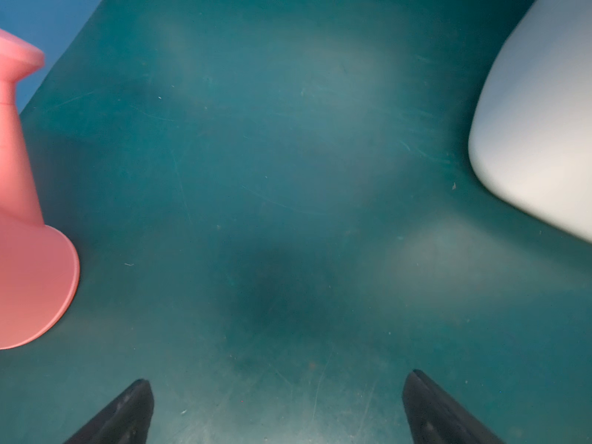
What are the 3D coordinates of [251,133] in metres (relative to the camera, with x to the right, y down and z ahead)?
(-0.045, -0.079, 0.243)

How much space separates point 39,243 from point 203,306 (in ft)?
0.40

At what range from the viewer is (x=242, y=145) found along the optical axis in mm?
238

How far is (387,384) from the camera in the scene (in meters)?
0.18

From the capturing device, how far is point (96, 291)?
0.18 m

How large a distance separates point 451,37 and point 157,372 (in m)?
0.42

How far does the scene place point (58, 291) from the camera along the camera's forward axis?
0.548ft

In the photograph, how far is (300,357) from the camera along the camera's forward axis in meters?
0.18

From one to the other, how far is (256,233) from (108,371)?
0.15 meters

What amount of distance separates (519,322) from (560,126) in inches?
5.20

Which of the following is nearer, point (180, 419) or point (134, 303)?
point (180, 419)

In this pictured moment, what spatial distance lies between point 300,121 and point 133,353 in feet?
0.77

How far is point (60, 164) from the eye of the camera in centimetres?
21.6

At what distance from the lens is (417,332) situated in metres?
0.20

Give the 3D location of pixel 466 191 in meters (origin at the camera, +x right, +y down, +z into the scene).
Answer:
(0.151, -0.024, 0.240)

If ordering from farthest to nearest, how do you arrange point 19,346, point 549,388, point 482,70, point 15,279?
point 482,70
point 549,388
point 19,346
point 15,279

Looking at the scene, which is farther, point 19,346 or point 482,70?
point 482,70

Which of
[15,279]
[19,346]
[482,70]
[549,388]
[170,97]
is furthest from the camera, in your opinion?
[482,70]

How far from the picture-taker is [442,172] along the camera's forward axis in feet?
0.81

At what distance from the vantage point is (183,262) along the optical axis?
0.20 metres

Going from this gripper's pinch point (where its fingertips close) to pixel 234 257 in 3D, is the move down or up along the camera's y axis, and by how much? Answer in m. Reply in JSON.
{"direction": "up", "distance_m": 0.029}

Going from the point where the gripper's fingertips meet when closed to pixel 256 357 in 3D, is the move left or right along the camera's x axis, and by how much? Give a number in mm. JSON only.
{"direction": "left", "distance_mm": 21}

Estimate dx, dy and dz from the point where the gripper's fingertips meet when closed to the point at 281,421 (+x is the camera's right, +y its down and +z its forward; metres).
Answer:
(-0.001, 0.074, 0.076)

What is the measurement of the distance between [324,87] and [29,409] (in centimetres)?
35.3

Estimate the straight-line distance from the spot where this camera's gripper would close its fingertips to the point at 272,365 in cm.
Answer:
9.7

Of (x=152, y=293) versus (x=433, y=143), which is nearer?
(x=152, y=293)

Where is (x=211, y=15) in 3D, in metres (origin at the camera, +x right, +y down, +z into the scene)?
(-0.098, -0.220, 0.292)
